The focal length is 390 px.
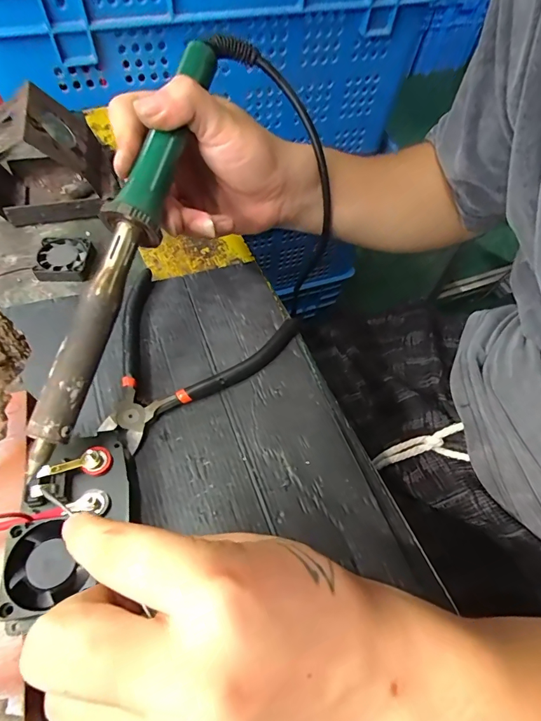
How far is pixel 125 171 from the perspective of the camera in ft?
0.736

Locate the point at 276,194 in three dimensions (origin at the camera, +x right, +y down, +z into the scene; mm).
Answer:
(4, -113, 279)

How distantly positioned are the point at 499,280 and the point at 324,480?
1226mm

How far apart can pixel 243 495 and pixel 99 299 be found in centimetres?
13.8

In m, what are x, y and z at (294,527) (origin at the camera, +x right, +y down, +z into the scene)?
(0.014, 0.100, 0.227)

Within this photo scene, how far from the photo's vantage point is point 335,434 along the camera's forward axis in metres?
0.263

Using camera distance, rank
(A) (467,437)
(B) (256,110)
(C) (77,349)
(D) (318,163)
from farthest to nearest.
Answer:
1. (B) (256,110)
2. (A) (467,437)
3. (D) (318,163)
4. (C) (77,349)

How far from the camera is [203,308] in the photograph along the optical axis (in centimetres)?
31.4

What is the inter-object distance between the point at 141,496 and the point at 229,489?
0.170 ft

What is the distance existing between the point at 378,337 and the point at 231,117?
11.07 inches

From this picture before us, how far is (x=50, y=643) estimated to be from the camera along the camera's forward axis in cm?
10.9

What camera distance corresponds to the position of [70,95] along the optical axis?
1.576 ft

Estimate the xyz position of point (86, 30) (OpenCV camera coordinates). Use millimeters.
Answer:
(-193, -343, 433)

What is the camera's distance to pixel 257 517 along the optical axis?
0.228 meters

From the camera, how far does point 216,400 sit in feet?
0.893

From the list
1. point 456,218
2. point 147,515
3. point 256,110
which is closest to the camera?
point 147,515

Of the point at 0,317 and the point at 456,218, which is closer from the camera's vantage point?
the point at 0,317

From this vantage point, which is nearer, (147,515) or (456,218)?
(147,515)

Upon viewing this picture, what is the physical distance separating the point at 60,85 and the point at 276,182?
14.55 inches

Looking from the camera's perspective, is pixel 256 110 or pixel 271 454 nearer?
pixel 271 454

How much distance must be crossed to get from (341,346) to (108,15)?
42.2 centimetres

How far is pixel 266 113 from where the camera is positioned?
0.570 m

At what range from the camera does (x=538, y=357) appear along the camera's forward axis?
0.332 m
